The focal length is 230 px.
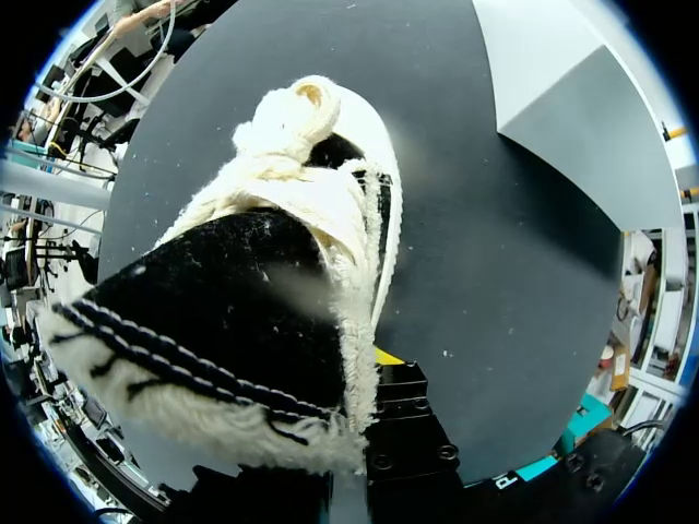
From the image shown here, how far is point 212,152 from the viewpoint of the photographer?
146 mm

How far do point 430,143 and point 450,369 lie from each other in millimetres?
171

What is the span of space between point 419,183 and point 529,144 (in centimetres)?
12.7

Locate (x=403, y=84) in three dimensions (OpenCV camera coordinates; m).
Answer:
(0.044, -0.147, 0.149)

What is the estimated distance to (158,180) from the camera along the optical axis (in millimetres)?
145

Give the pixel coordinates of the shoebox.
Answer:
(578, 108)

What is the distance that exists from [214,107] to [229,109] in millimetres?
20

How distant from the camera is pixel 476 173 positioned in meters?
0.150

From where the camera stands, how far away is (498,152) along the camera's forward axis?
15.1 centimetres

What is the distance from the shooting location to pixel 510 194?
0.151 metres

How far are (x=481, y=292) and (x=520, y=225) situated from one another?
0.223 feet

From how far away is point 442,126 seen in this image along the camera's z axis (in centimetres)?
14.9

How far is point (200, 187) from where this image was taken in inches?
5.73

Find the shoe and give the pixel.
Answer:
(274,285)

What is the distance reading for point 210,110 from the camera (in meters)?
0.146

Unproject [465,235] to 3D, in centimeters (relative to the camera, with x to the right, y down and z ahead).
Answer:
(8.2, -1.8, 15.0)
